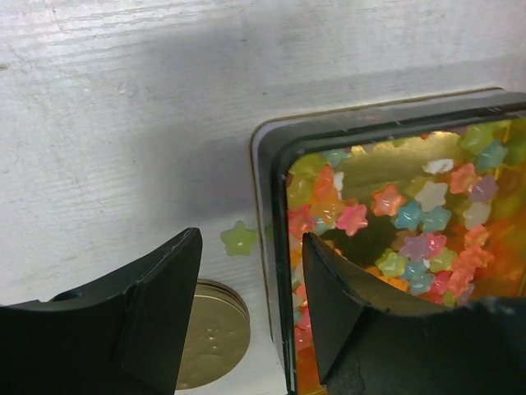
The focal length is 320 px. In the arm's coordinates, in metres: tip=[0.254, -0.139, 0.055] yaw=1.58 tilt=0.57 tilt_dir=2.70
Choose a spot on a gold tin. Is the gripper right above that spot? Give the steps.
Gold tin: at (218, 335)
Going straight down, the gripper lands at: (234, 204)
Gap right in the picture ≈ -0.015 m
Gap up in the picture ≈ -0.087 m
Picture right, in the arm's axes = (cos(yaw), sin(yaw)) = (cos(1.58), sin(1.58)) = (-0.009, 1.000)
Picture up, in the arm's axes = (-sin(yaw), cos(yaw)) = (-1.000, -0.009)
Move = gap right * picture right + gap up * picture up = -0.015 * (-0.009, 1.000) + (-0.087) * (-1.000, -0.009) = (0.087, -0.014) m
Target = tip + move = (0.254, -0.139) + (0.087, -0.014) = (0.341, -0.153) m
Length of the move = sqrt(0.087^2 + (-0.014)^2) = 0.088 m
Lined up (within 0.02 m)? 0.088 >= 0.02, so no
